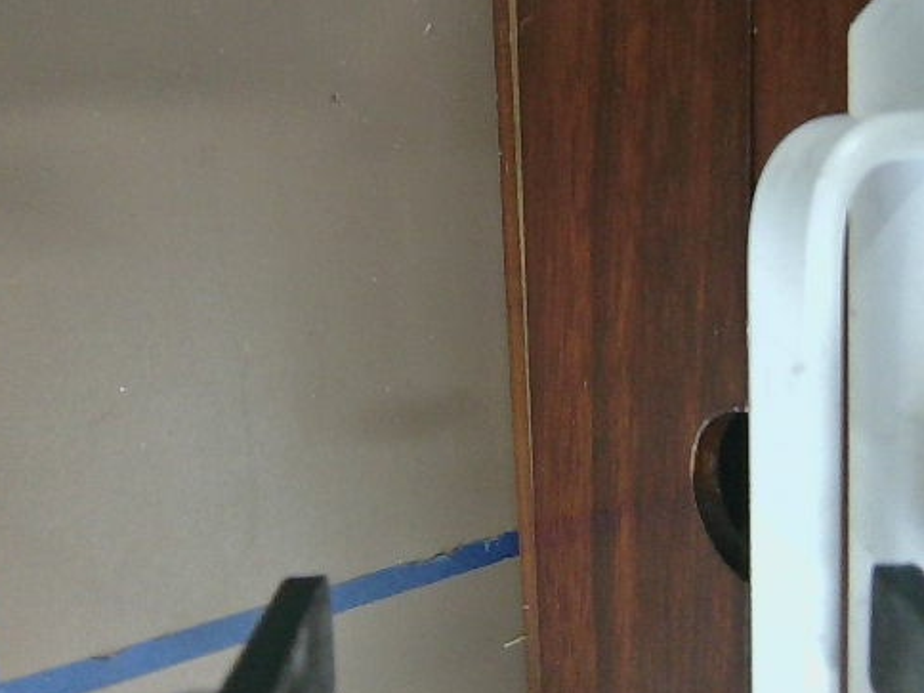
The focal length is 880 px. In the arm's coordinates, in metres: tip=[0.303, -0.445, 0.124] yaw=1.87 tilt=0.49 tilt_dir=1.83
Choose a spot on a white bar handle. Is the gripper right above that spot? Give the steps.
White bar handle: pixel (795, 432)
Going straight down, the gripper lands at: (377, 411)
Error right in the image ≈ 0.017 m
Error up in the image ≈ 0.035 m, after correcting for the viewing angle (in raw pixels, the point is below the landing spot)
Image right, in the arm's axes = (cos(yaw), sin(yaw)) = (cos(1.87), sin(1.87)) = (-0.295, 0.956)
Image up, in the arm's axes = (-sin(yaw), cos(yaw)) = (-0.956, -0.295)
Move = error right · image right + error up · image up = 0.017 · (-0.295, 0.956) + 0.035 · (-0.956, -0.295) = (-0.038, 0.006) m
Target = tip + move = (0.303, -0.445) + (-0.038, 0.006) = (0.265, -0.439) m
Length of the move = √((-0.038)² + 0.006²) = 0.038 m
Lined up (within 0.02 m)? 0.038 ≥ 0.02, so no
